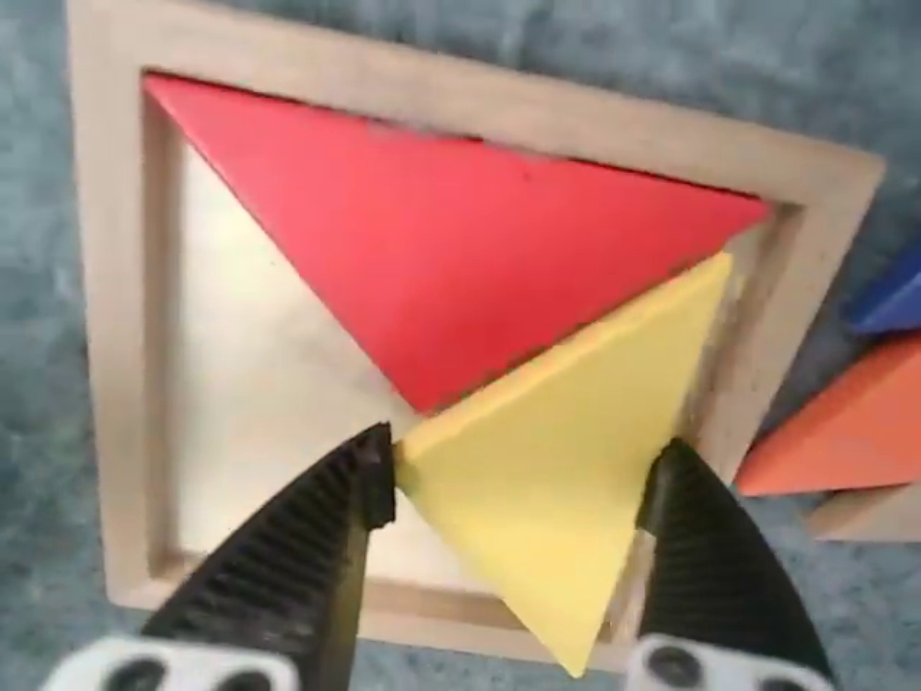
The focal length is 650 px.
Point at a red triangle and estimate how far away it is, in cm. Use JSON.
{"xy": [458, 255], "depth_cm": 10.3}
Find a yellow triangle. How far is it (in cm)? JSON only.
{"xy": [528, 471], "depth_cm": 11.4}
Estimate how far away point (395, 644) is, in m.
0.159
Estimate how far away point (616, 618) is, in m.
0.146
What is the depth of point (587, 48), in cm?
9.9
